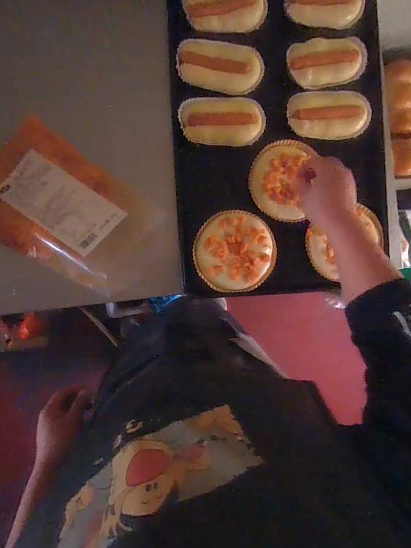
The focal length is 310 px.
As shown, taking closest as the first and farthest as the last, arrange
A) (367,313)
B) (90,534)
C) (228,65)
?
(90,534)
(367,313)
(228,65)

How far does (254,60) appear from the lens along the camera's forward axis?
1.810 feet

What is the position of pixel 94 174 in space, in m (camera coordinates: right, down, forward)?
(-0.201, -0.180, 0.556)

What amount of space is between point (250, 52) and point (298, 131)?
163mm

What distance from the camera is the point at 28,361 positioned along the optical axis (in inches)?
40.40

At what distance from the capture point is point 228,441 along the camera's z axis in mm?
251

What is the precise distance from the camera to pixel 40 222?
0.487 meters

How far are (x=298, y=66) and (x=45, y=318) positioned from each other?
38.94 inches

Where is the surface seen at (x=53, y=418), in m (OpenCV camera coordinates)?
(-0.240, 0.228, 0.489)

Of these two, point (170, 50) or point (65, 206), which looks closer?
point (65, 206)

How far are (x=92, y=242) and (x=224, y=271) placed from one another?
231 mm

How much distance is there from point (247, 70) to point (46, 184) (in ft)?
1.340

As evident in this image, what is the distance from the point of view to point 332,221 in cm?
45.4

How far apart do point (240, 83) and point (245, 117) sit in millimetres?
69

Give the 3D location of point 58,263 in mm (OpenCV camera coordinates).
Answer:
(-240, -18, 504)

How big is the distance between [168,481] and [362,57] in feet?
2.438

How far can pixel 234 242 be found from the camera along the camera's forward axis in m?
0.555

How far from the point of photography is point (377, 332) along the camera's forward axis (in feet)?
1.244

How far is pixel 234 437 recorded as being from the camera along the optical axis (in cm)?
25.4

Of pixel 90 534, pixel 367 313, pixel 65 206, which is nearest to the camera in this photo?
pixel 90 534

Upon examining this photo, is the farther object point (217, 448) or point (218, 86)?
point (218, 86)

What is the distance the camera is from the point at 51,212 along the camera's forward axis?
49.2cm

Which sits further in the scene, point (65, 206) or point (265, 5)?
point (265, 5)
